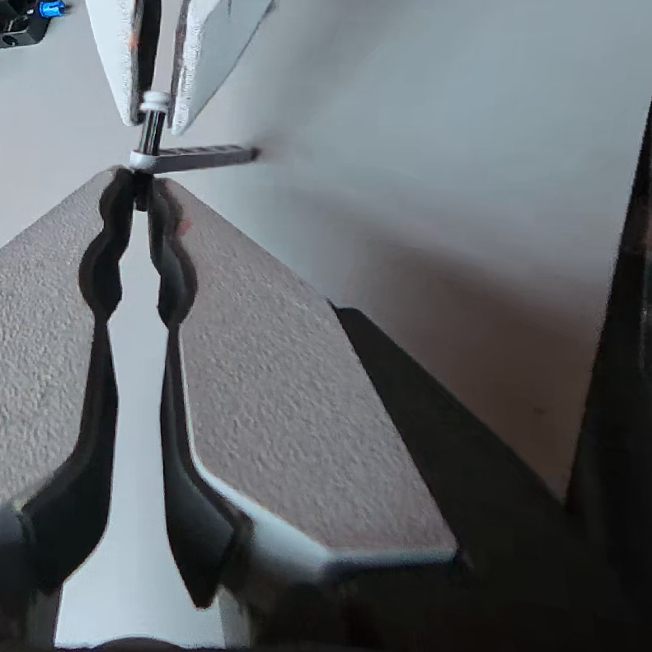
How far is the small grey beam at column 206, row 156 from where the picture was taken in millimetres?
About 163 mm
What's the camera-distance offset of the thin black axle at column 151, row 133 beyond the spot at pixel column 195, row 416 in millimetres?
About 60 mm
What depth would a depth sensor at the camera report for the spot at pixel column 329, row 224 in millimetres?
About 170 mm
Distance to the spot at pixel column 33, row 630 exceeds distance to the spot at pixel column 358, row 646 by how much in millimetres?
About 85 mm
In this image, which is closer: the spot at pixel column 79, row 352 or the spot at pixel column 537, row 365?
The spot at pixel column 79, row 352
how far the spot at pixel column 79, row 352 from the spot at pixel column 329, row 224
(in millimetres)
About 97 mm
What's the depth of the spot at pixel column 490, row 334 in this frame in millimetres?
About 156 mm
